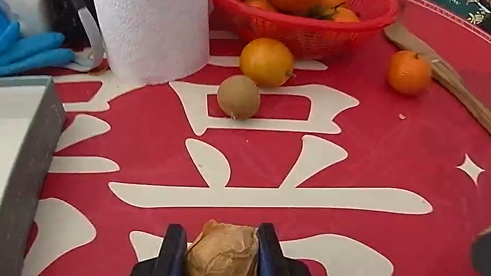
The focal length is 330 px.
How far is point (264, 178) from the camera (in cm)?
18.4
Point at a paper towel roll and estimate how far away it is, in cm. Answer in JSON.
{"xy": [151, 4], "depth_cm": 18.5}
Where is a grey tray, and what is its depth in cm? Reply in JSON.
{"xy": [27, 171], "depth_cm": 15.6}
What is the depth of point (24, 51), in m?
0.218
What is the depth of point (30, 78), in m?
0.183
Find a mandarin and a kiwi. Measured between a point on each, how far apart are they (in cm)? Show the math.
Mandarin: pixel (408, 72), depth ≈ 21.3 cm
Kiwi: pixel (238, 97), depth ≈ 19.8 cm
Offset across the image ≈ 13.2 cm
Depth offset = 21.3 - 19.8 = 1.5 cm
Distance = sqrt(offset across the image^2 + depth offset^2) = sqrt(13.2^2 + 1.5^2) = 13.3 cm
